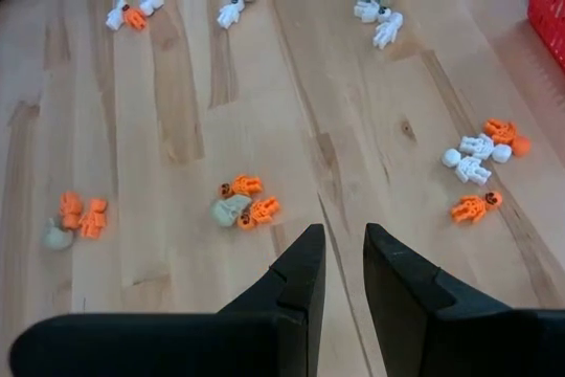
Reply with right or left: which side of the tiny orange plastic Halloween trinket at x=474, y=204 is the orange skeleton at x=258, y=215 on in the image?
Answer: Left
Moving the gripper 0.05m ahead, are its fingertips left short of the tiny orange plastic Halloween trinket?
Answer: Yes
